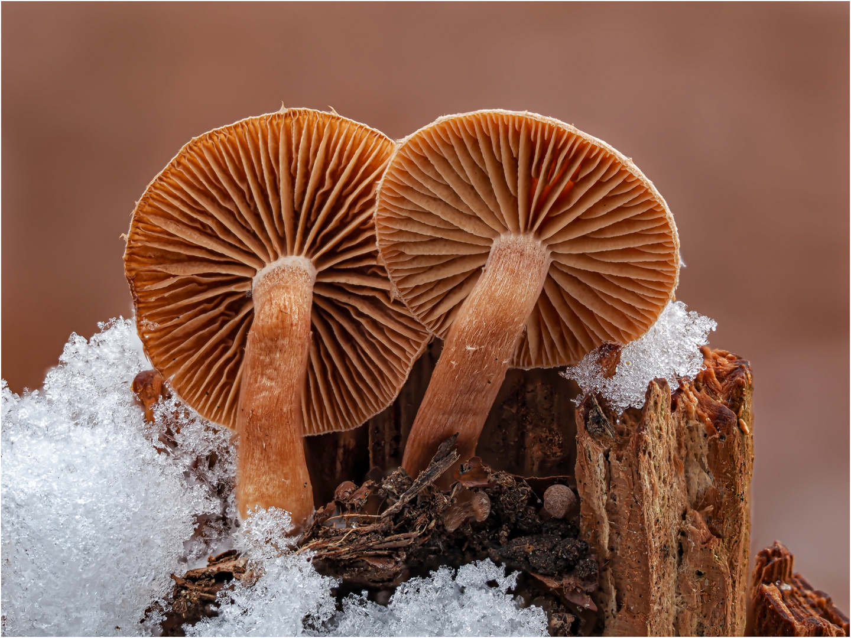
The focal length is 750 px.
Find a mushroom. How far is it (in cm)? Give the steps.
Position in the image: (270, 289)
Edge pixels: (257, 119), (298, 527)
Apparent span = √((298 - 257)² + (527 - 119)²) = 410 px
Real span ≈ 2.7 cm
Distance from the camera = focal length · real span / apparent span = 750 · 2.7 / 410 = 4.9 cm
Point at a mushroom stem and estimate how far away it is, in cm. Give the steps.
Position in the image: (275, 392)
Edge pixels: (267, 507), (285, 257)
Apparent span = √((285 - 267)² + (507 - 257)²) = 251 px
Real span ≈ 1.6 cm
Distance from the camera = focal length · real span / apparent span = 750 · 1.6 / 251 = 4.8 cm
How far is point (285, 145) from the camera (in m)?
0.047
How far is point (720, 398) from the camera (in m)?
0.046
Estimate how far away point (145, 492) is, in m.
0.043
